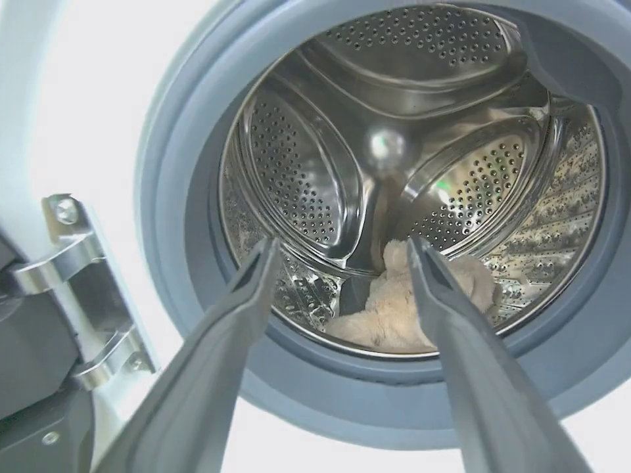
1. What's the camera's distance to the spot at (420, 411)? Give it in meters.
About 0.267 meters from the camera.
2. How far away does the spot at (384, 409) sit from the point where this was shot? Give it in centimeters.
Its depth is about 27.6 centimeters.
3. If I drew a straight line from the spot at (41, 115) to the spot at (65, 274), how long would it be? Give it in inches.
It comes to 3.6 inches.
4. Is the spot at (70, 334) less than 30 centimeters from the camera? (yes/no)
yes
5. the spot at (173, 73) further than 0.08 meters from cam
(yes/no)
yes
